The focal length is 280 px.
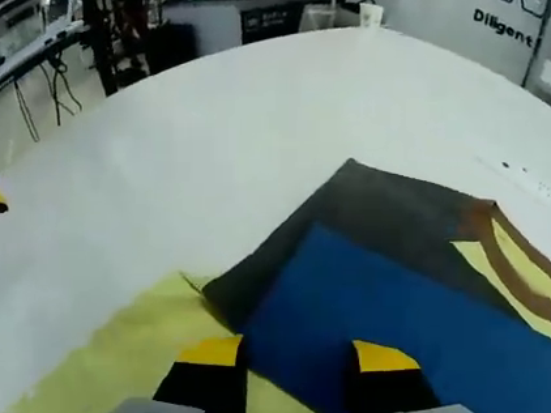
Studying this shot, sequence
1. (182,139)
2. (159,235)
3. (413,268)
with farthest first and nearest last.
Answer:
(182,139) > (159,235) > (413,268)

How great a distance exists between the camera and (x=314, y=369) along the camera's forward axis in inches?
4.32

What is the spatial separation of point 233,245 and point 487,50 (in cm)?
249.5

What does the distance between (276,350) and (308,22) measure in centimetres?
216.1

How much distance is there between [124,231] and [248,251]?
91mm

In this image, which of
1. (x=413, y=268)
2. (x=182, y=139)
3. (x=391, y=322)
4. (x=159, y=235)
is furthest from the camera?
(x=182, y=139)

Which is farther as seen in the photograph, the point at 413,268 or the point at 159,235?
the point at 159,235

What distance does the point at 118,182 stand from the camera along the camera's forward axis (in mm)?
207

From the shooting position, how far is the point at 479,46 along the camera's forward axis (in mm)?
1486

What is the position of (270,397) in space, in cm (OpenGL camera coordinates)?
(-0.3, -8.6, -10.4)

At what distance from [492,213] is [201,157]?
0.247 meters

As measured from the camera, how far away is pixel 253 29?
1.694 m

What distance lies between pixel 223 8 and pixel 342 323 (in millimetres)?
2097

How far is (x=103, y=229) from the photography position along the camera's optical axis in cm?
17.3

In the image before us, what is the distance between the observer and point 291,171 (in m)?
0.209

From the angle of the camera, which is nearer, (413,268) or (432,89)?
(413,268)

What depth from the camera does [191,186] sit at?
20.0cm

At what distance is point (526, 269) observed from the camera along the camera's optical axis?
0.136m

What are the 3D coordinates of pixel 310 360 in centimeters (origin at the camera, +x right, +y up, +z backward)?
(1.5, -7.1, -11.3)

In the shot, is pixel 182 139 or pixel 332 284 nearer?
pixel 332 284

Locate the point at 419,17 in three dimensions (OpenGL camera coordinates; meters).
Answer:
(1.123, 1.541, -1.615)

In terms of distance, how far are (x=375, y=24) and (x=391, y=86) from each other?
463mm

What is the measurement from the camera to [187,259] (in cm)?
15.8
